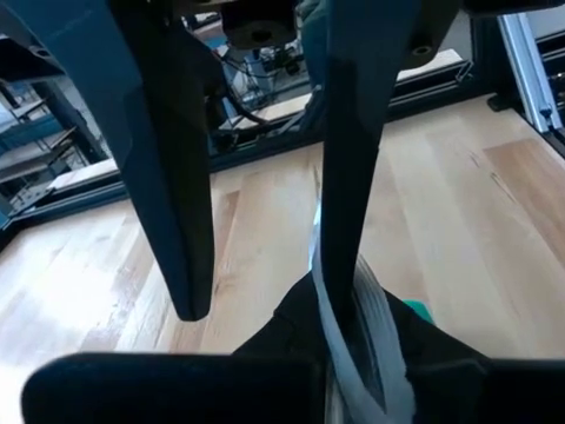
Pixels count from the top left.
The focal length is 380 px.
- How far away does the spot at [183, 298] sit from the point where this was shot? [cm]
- ~10.2 cm
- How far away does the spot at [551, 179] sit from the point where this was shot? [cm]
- ~31.3 cm
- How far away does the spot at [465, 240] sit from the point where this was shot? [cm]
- ~29.5 cm
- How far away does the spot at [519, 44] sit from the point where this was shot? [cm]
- ~38.2 cm
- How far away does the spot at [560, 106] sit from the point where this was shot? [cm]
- ~45.6 cm
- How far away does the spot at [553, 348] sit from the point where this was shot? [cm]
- ~21.1 cm
